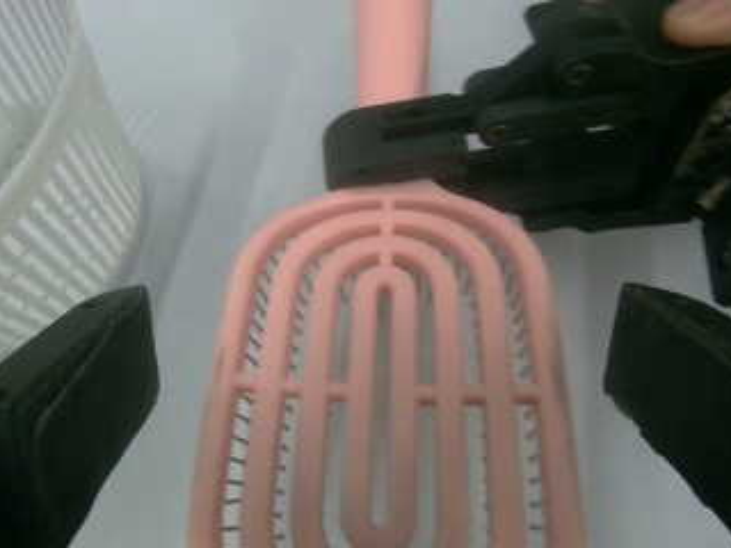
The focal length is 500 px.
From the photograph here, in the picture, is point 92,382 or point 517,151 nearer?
point 92,382

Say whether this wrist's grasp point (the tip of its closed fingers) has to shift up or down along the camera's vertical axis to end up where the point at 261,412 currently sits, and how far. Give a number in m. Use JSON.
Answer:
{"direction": "down", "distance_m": 0.021}

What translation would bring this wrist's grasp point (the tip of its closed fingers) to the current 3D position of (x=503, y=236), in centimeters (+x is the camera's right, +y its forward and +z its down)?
(3.1, 0.8, -1.7)

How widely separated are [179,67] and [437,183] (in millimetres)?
197

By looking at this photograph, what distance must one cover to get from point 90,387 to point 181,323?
0.153 meters

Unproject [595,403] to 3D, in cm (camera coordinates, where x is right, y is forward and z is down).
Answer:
(10.6, 23.7, 6.0)

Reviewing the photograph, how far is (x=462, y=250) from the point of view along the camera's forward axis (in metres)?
0.122

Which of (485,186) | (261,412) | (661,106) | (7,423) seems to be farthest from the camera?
(485,186)

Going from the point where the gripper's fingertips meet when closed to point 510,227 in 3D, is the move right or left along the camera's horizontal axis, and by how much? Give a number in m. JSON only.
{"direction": "right", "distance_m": 0.033}

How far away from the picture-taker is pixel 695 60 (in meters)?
0.117

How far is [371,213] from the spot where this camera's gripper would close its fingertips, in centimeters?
2.9

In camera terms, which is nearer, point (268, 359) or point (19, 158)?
point (268, 359)

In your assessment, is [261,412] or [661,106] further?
[661,106]

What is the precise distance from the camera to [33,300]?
6.67 inches

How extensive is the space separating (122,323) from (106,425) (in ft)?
0.052

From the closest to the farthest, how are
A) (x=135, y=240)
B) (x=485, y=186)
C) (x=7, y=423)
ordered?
(x=7, y=423), (x=485, y=186), (x=135, y=240)

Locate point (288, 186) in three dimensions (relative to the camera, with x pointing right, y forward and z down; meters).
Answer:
(-0.040, 0.252, -0.045)

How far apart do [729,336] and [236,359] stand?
0.088 meters

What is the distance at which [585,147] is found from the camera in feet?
0.512

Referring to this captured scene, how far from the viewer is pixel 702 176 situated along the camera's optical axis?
5.70 inches

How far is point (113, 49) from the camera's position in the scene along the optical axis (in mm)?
264

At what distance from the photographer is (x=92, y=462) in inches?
2.73

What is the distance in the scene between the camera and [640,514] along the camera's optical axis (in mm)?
222

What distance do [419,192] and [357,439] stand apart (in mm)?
68

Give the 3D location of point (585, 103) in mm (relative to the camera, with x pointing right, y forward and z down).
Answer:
(54, 126, -42)

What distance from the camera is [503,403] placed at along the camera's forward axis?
10.2 cm

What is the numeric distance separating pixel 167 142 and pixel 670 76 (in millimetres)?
216
